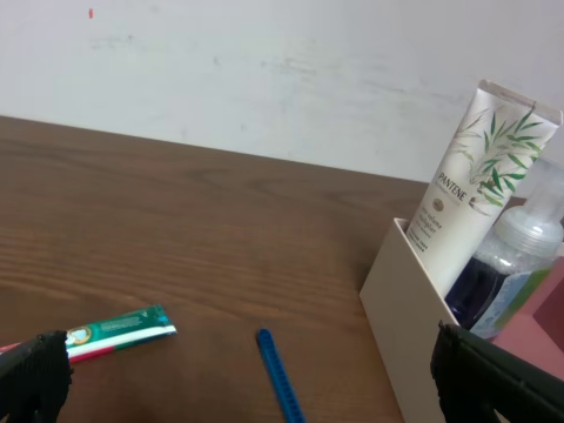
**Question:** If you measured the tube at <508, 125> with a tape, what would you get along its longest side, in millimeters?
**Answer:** Approx. 125 mm

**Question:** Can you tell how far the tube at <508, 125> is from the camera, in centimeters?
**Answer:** Approx. 23.5 cm

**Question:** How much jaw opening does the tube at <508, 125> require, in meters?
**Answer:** Approx. 0.051 m

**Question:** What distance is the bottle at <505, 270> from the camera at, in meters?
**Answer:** Approx. 0.280 m

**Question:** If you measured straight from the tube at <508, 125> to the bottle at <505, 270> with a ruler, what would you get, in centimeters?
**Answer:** Approx. 11.1 cm

